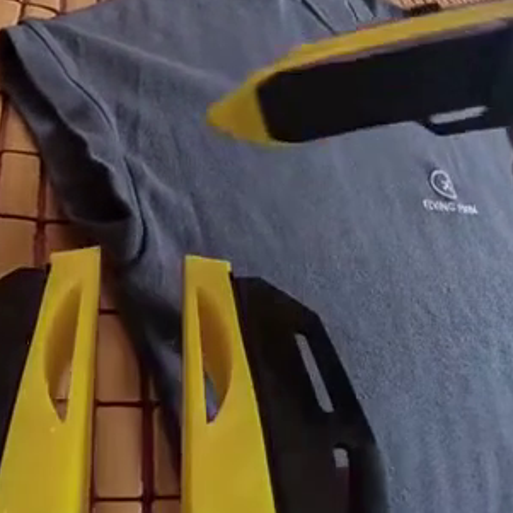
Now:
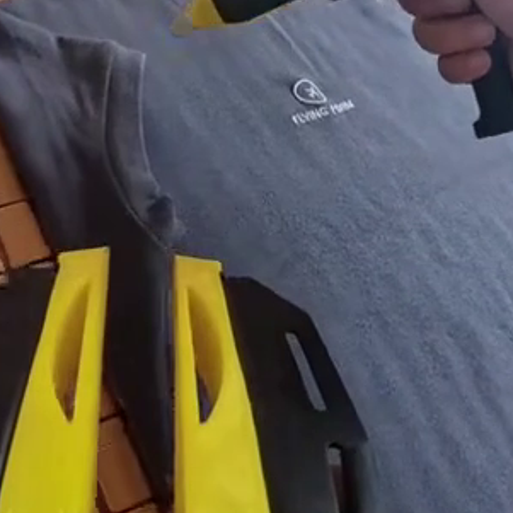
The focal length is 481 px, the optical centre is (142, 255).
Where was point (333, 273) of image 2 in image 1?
[418, 354]
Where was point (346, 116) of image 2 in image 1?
[469, 219]
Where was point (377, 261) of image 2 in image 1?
[457, 360]
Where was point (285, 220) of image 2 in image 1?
[393, 290]
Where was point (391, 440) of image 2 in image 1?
out of view
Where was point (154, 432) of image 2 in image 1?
hidden
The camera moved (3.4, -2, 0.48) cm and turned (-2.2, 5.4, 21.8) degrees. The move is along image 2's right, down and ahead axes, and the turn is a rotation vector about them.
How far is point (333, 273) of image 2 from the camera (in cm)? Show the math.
Same point in image 1: (418, 354)
Lens distortion: too large to triangulate
Estimated depth ~ 24.1 cm
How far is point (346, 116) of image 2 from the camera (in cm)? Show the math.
Same point in image 1: (469, 219)
Lens distortion: too large to triangulate
Estimated depth ~ 30.4 cm
